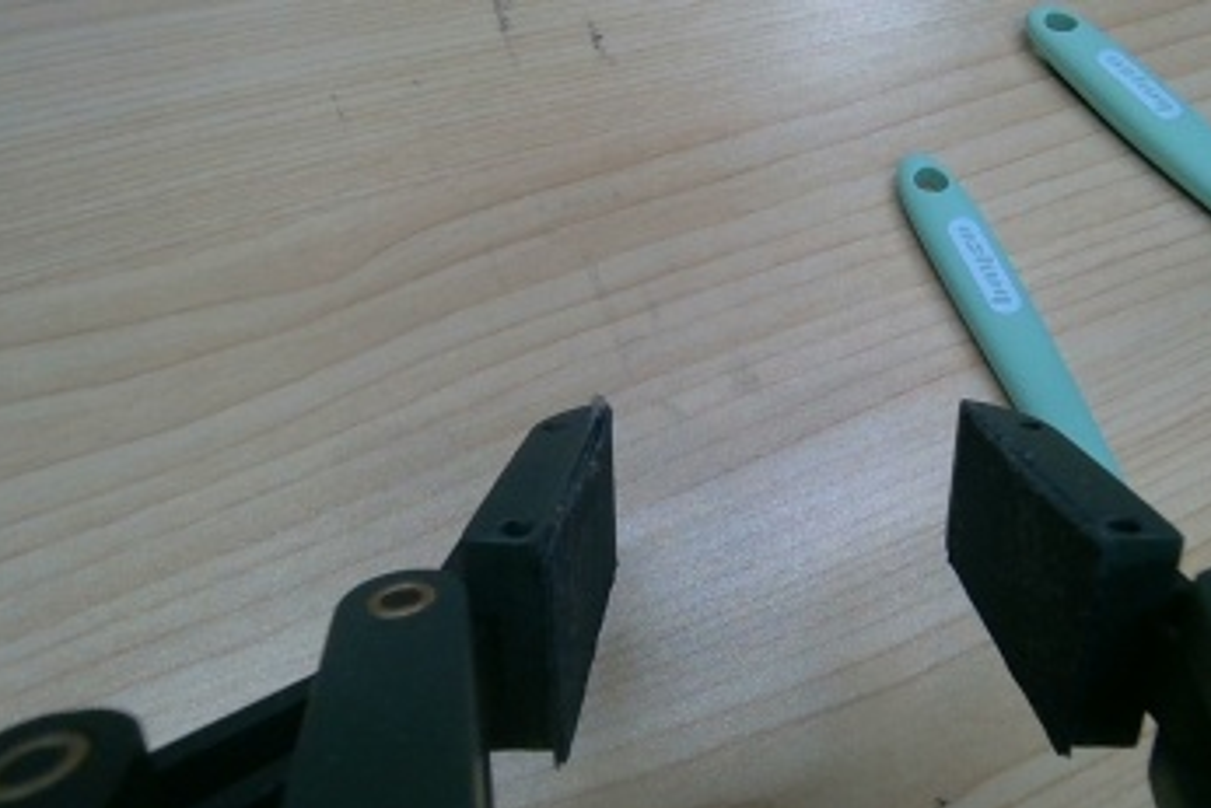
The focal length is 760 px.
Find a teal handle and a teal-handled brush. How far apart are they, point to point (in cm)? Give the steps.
Teal handle: pixel (981, 285), depth ≈ 15.3 cm
Teal-handled brush: pixel (1142, 110), depth ≈ 17.5 cm
Gap in the image plane ≈ 6.4 cm
Depth gap = 17.5 - 15.3 = 2.2 cm
Total distance = sqrt(gap in the image plane^2 + depth gap^2) = sqrt(6.4^2 + 2.2^2) = 6.8 cm
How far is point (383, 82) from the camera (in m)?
0.18
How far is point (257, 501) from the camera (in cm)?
13.4
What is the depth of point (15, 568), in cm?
12.7
